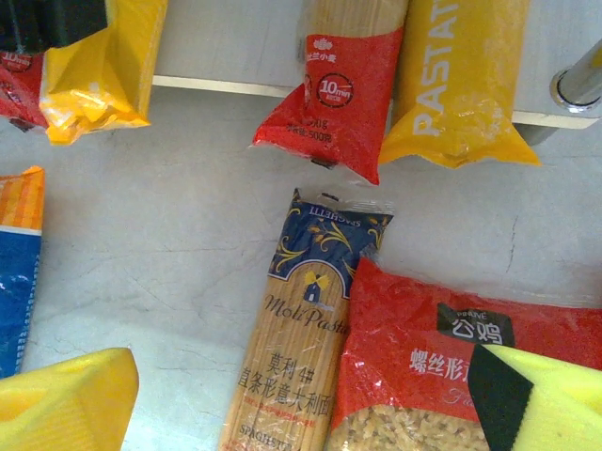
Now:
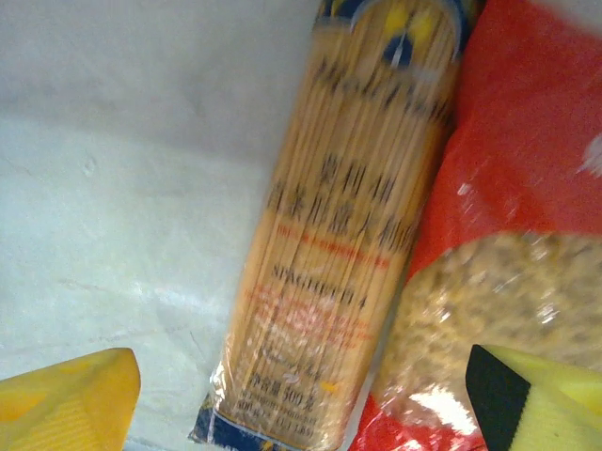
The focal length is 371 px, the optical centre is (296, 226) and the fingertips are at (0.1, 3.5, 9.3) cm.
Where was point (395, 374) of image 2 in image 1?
out of view
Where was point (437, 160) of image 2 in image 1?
[340, 355]
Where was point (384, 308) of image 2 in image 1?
out of view
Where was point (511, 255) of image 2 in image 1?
[387, 419]
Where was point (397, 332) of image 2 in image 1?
out of view
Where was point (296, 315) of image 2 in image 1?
out of view
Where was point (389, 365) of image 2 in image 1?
out of view
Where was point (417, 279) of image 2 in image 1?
[335, 434]
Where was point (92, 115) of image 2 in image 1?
[133, 315]
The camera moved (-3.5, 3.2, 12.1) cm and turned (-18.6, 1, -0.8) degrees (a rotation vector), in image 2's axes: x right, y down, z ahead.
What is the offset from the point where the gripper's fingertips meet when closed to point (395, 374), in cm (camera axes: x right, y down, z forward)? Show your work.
Same point in image 1: out of view, so can't triangulate
Depth ≈ 17.5 cm
Right of the camera = (x - centre x) · depth / focal length = (395 - 296) · 17.5 / 371 = 4.7 cm
Down from the camera = (y - centre y) · depth / focal length = (374 - 226) · 17.5 / 371 = 7.0 cm
Offset = (right, down, depth) - fingertips = (4.7, 7.0, 17.5) - (0.1, 3.5, 9.3) = (4.6, 3.5, 8.2) cm
Would the fingertips close on that exact spot? no
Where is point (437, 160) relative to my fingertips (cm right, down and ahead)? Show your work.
Same point in image 1: (340, 355)
Lens distortion: small
Without the rotation = (340, 355) rotated by (18.6, -1, 0.8) degrees = (330, 230)
Disparity in x = 330 - 437 = -107 px
Pixels from centre = 330 - 296 = 34 px
Depth = (focal length · move right - pixels from centre · move ahead) / disparity = (371 · (-3.5) - 34 · 12.1) / (-107) = (-1298.5 - 411.4) / (-107) = -1709.9 / (-107) = 16.0 cm
Right of the camera = (x - centre x) · depth / focal length = (437 - 296) · 16.0 / 371 = 6.1 cm
Down from the camera = (y - centre y) · depth / focal length = (160 - 226) · 16.0 / 371 = -2.8 cm
Offset = (right, down, depth) - fingertips = (6.1, -2.8, 16.0) - (0.1, 3.5, 9.3) = (6.0, -6.3, 6.7) cm
Would the fingertips close on that exact spot? no
